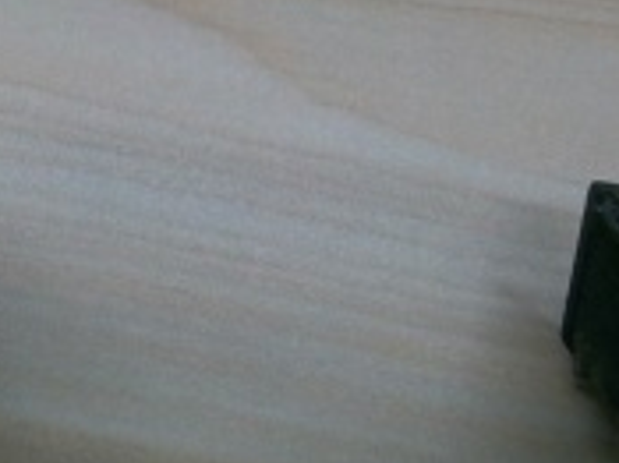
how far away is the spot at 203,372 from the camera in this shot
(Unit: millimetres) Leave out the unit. 97
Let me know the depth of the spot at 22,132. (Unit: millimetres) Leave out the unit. 106
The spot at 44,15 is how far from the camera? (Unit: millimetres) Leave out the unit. 115
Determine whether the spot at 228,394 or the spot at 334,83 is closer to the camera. spot at 228,394
